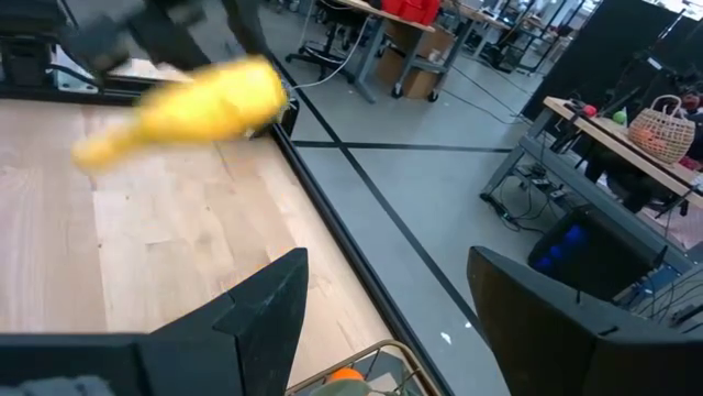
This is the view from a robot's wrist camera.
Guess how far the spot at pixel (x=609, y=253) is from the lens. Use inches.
It's about 76.2 inches away.

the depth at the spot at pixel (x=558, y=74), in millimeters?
Close to 3870 millimeters.

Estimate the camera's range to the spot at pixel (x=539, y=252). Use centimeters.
Approximately 227.3 centimeters.

